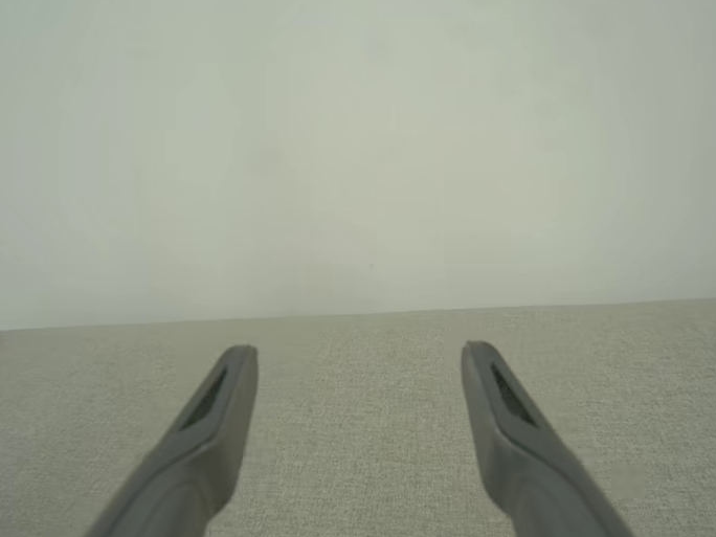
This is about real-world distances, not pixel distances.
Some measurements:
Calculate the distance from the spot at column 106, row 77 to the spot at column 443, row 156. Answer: 15.3 in
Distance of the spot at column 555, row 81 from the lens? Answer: 21.0 in
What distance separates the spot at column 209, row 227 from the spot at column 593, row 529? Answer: 24.9 in
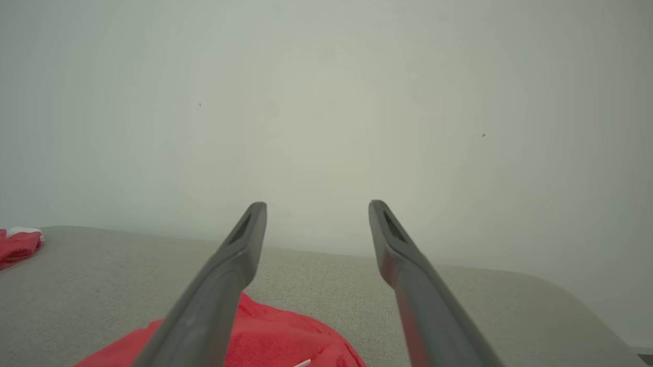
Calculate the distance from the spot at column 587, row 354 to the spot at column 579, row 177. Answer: 13.3 in
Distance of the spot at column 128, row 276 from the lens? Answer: 14.1 in
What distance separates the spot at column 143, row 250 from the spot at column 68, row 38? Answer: 21.1 in
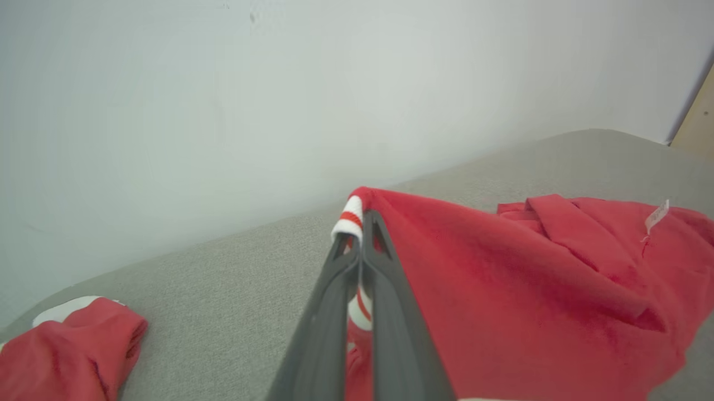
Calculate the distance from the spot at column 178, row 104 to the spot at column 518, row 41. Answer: 25.1 in
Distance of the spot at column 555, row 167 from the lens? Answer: 17.7 in
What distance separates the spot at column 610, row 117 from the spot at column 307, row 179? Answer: 35.9 in
